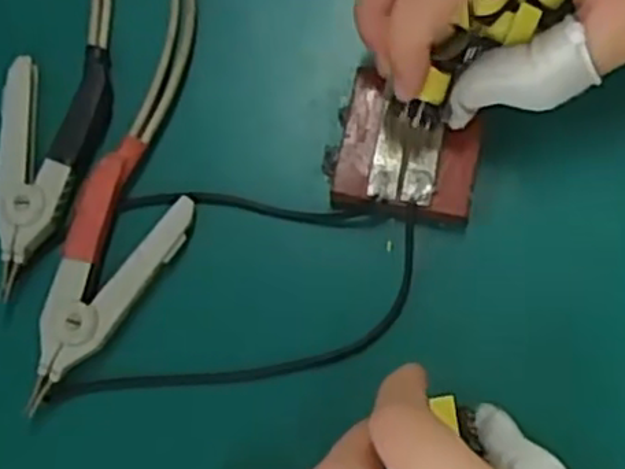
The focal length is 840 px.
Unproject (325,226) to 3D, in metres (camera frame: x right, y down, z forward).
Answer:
(0.005, -0.003, 0.300)

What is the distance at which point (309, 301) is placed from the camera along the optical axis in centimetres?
29.6

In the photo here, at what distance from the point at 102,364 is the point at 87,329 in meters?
0.01

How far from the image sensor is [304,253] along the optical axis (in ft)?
0.98

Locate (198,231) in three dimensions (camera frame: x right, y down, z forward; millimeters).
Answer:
(-41, -1, 301)

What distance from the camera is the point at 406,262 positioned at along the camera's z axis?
29.6 centimetres

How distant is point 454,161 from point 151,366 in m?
0.13

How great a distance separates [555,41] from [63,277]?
178 millimetres

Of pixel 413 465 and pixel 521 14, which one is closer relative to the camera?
pixel 413 465

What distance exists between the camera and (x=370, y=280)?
29.6 centimetres

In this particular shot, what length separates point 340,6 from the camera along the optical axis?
1.041 feet

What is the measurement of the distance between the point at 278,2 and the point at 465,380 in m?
0.16

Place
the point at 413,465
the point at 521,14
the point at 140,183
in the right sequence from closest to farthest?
the point at 413,465 → the point at 521,14 → the point at 140,183

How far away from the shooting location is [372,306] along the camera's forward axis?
0.963 feet

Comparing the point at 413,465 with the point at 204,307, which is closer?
the point at 413,465

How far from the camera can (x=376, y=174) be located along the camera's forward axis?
290 millimetres

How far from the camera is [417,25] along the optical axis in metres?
0.25

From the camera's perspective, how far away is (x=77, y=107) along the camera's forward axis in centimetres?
30.5

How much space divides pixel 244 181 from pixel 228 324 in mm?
52

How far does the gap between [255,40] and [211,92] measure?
1.03 inches

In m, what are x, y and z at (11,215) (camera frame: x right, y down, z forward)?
(-0.104, -0.006, 0.292)

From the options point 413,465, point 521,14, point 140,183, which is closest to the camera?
point 413,465
